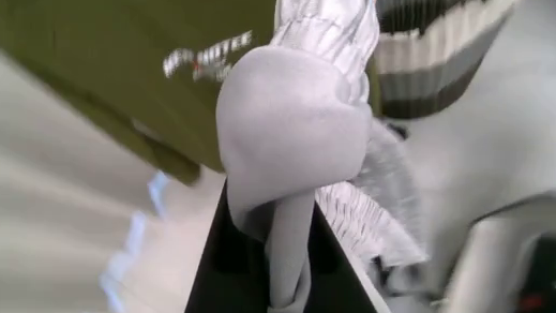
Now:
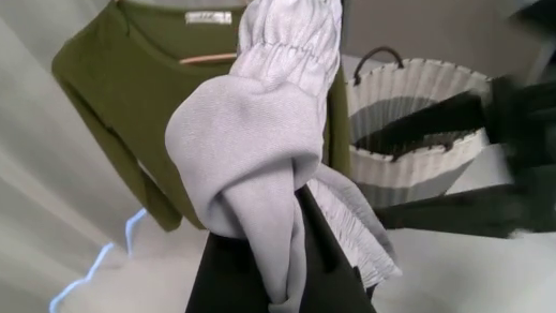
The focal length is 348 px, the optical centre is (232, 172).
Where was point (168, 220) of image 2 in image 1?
[187, 173]
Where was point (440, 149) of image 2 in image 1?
[476, 1]
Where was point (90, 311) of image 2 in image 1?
[144, 281]
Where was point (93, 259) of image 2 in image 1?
[127, 232]
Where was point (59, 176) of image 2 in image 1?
[65, 163]
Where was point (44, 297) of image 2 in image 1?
[93, 277]
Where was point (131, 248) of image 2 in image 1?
[164, 211]
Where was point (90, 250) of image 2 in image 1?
[122, 224]
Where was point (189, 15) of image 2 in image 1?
out of view
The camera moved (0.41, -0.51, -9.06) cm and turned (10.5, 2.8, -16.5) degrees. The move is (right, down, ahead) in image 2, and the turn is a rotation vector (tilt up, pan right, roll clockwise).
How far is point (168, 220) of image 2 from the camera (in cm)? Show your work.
Match in image 1: (187, 173)
Lens distortion: small
Corrected for the turn = (187, 173) rotated by (-10.5, -2.8, 16.5) degrees = (161, 221)
Disparity in x = 161 - 168 = -7 px, too small to triangulate
Estimated depth ≈ 85.2 cm
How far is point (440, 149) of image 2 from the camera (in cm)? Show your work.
Match in image 1: (476, 1)
Lens distortion: small
Corrected for the turn = (476, 1) rotated by (-10.5, -2.8, 16.5) degrees = (467, 143)
Disparity in x = 467 - 440 = 27 px
Pixels from centre = 467 - 232 = 235 px
Depth = (focal length * move right - pixels from centre * move ahead) / disparity = (348 * 0.41 - 235 * (-9.06)) / 27 = (142.68 - (-2129.1)) / 27 = 2271.78 / 27 = 84.1 cm
